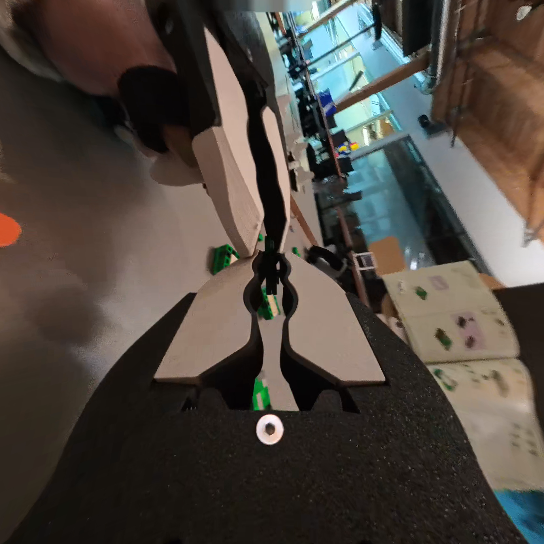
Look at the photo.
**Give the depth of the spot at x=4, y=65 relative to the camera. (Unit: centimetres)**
The spot at x=4, y=65 sits about 11 centimetres away.

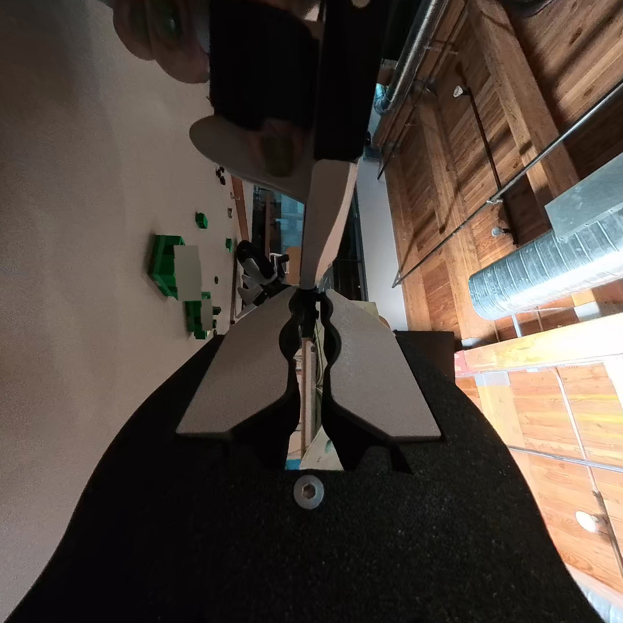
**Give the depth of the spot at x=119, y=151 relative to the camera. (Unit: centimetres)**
The spot at x=119, y=151 sits about 14 centimetres away.

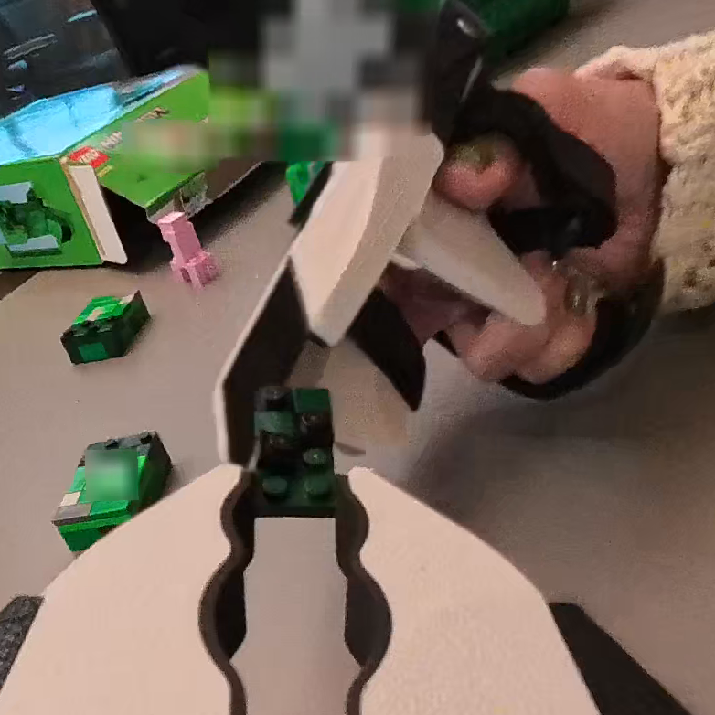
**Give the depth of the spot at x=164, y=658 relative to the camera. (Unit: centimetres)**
The spot at x=164, y=658 sits about 8 centimetres away.

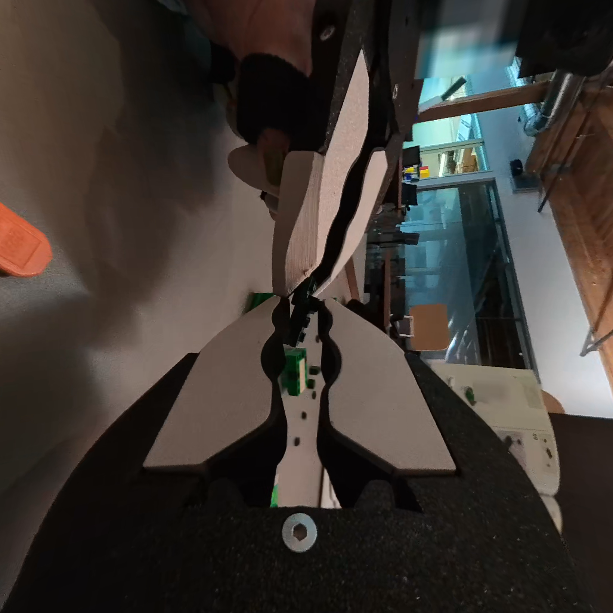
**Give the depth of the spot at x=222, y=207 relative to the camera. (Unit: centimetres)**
The spot at x=222, y=207 sits about 19 centimetres away.

